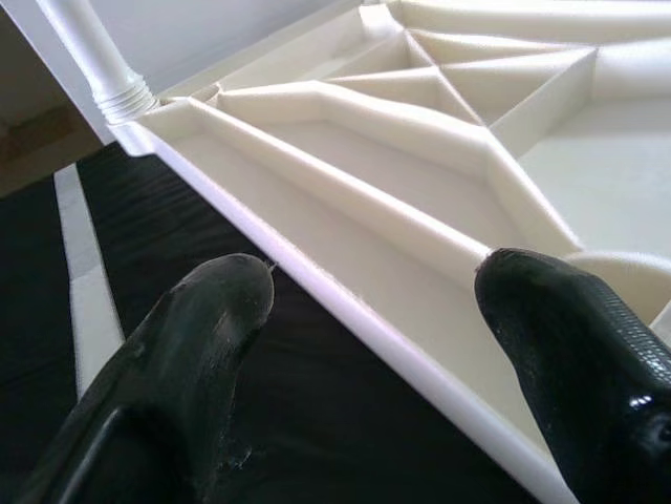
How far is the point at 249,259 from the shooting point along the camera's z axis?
0.095m

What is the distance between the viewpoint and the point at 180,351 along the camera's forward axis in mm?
63

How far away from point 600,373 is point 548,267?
24mm

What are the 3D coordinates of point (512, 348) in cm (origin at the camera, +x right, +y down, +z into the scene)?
(3.4, 1.9, 8.5)

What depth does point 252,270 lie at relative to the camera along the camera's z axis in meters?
0.092

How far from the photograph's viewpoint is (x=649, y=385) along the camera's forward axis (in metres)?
0.055

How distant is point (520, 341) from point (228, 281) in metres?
0.056

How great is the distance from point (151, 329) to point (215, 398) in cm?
1.5

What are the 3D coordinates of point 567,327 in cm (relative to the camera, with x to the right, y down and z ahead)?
(3.5, 1.1, 6.6)

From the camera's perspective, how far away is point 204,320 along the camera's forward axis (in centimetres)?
7.0

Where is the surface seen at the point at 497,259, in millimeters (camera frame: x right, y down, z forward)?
(34, 1, 94)

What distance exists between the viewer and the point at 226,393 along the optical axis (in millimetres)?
75

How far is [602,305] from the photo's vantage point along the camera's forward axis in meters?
0.066

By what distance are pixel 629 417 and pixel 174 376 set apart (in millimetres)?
61

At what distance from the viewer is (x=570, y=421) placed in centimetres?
6.5

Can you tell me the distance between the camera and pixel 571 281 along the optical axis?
72 millimetres

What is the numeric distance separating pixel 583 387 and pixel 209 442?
0.056m
